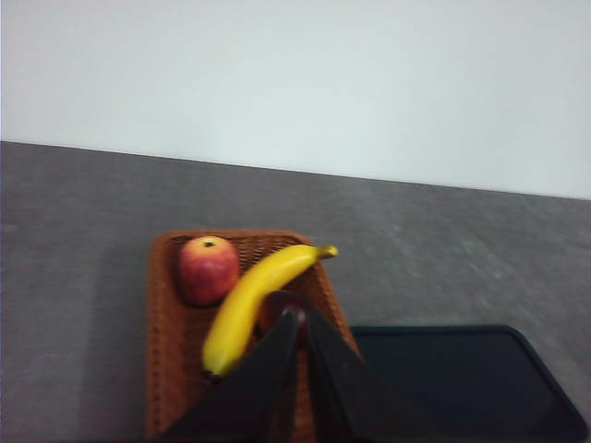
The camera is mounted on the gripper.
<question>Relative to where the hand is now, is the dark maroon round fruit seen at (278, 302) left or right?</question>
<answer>Pretty sure it's left.</answer>
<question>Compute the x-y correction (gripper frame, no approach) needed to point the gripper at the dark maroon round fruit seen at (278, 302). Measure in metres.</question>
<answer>Move the gripper 0.03 metres to the left and 0.16 metres down.</answer>
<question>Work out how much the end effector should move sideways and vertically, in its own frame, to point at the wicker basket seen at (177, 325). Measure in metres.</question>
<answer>In the tool frame, pointing the fingers straight at the wicker basket seen at (177, 325) calls for a shift of 0.13 metres to the left and 0.18 metres down.</answer>
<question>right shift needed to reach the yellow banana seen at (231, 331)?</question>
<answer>No</answer>
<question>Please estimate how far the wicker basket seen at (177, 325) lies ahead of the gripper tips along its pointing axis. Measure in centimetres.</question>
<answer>27 centimetres forward.</answer>
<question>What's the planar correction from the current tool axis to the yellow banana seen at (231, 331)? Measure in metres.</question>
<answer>The alignment correction needed for the yellow banana seen at (231, 331) in the tool frame is 0.07 metres to the left and 0.18 metres down.</answer>
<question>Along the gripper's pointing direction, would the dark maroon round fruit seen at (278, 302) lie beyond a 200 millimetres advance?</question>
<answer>Yes</answer>
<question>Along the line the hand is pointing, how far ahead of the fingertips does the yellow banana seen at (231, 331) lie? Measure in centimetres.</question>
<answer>Close to 25 centimetres.</answer>
